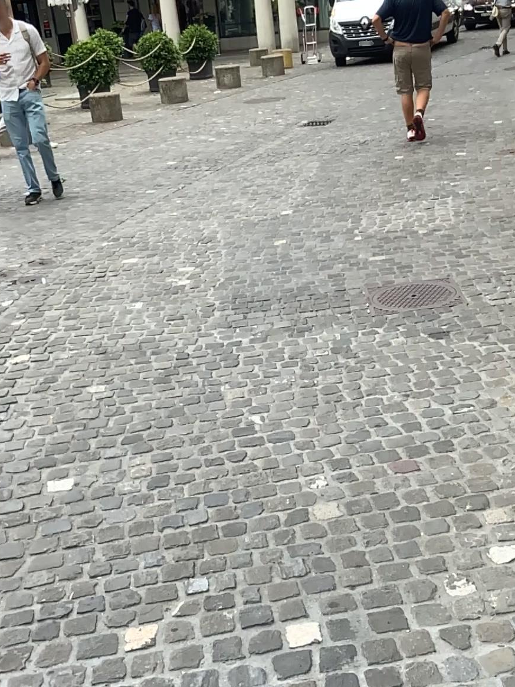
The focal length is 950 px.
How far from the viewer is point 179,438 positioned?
3828 millimetres

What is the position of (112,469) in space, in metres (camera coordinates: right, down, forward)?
(-0.55, 0.48, 3.63)

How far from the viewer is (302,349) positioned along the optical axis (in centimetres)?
460

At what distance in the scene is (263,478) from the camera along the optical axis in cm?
340

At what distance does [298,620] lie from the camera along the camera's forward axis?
8.39 ft

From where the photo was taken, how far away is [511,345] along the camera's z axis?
4276mm

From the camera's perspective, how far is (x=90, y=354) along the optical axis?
495cm

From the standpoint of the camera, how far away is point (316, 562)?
282cm

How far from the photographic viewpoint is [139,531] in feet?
10.3

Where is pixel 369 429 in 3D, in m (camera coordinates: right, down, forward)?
(0.43, 0.33, 3.66)

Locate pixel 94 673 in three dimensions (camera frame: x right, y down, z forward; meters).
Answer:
(-0.43, 0.87, 2.45)

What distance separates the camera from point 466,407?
12.3ft
